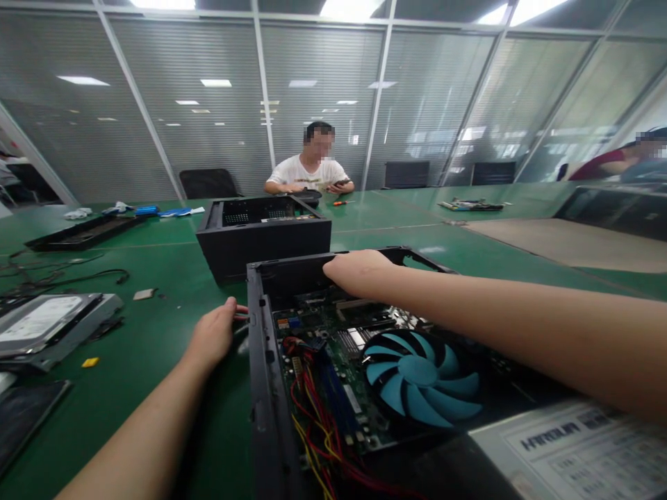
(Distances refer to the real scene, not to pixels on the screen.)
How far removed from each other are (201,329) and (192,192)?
2.555 metres

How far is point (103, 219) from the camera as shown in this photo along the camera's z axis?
0.863 metres

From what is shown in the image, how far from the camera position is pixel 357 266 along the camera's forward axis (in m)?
0.274

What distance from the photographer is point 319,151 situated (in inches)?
59.80

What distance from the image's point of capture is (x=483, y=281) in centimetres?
20.7

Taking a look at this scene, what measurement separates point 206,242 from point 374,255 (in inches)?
12.97

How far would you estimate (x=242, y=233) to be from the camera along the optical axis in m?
0.413

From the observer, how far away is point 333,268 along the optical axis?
0.974ft

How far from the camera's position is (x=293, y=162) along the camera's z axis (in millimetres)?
1533

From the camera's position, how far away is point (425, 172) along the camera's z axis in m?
2.527

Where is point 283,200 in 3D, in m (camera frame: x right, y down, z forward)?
(-0.181, -0.236, 0.769)

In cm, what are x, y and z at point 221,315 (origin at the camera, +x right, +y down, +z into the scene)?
(-15.9, 12.4, 28.4)

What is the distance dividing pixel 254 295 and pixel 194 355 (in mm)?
132

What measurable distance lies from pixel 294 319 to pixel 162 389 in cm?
20.6

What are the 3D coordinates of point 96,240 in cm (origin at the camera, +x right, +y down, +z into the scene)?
(-87.2, -5.1, 68.7)

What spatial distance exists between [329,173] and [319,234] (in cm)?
134.4

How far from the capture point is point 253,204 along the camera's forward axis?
0.729 meters
